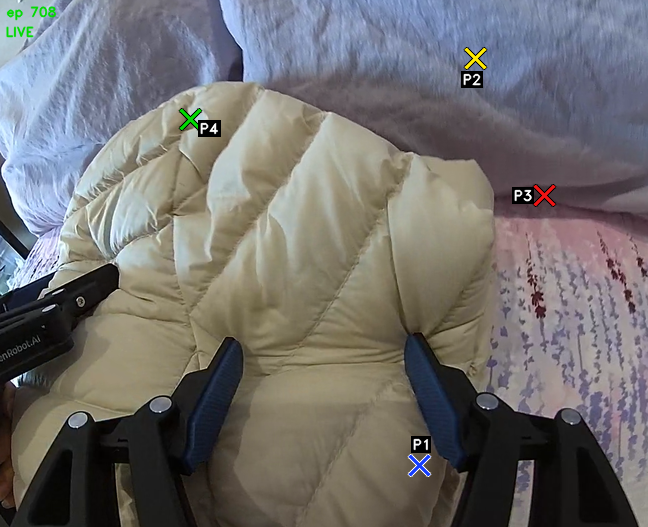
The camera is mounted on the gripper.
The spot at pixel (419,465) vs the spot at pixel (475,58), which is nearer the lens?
spot at pixel (419,465)
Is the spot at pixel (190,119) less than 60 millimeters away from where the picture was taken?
no
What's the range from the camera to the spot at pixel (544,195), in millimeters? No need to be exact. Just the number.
194
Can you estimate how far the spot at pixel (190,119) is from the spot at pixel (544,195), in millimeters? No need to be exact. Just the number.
252
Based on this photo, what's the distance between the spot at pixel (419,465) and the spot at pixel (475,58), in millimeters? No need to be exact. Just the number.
195
